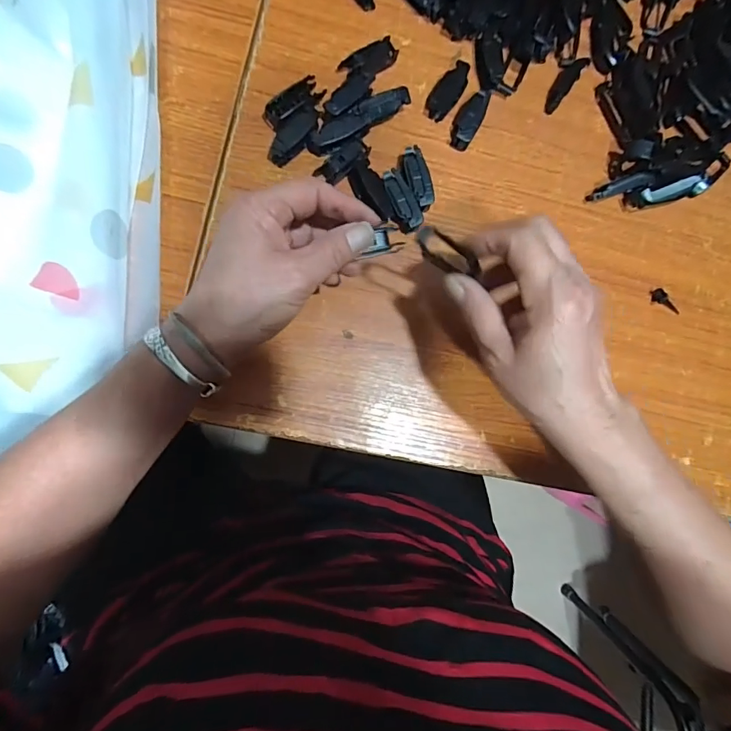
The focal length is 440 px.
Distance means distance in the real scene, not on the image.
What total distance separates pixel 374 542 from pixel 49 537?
226mm

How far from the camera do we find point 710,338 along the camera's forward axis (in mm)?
383

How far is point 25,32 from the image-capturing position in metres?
0.294

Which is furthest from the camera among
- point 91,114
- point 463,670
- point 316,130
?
point 316,130

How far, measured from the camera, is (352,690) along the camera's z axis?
0.656 ft

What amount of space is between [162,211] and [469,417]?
28.2 centimetres

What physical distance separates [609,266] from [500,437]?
0.588 feet

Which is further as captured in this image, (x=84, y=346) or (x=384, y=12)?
(x=384, y=12)

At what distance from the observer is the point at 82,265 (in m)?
0.291

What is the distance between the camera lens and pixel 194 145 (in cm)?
33.7

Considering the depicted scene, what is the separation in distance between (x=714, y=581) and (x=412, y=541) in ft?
0.659

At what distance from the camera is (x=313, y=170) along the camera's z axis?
0.341 m

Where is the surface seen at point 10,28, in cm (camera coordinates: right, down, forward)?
(-23.3, -22.1, 28.7)

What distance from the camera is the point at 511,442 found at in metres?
0.346

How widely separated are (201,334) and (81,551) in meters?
0.145

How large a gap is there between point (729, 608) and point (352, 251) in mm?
302

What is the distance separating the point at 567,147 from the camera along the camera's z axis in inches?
15.09

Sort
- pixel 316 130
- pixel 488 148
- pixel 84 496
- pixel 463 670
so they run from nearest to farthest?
1. pixel 463 670
2. pixel 84 496
3. pixel 316 130
4. pixel 488 148

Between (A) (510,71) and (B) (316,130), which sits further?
(A) (510,71)

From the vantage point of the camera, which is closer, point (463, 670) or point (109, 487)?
point (463, 670)

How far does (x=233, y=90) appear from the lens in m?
0.345

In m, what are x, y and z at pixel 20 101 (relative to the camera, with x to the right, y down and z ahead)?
(-0.236, -0.180, 0.299)

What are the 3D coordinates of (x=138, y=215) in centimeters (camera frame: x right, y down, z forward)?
(-16.9, -11.1, 32.4)
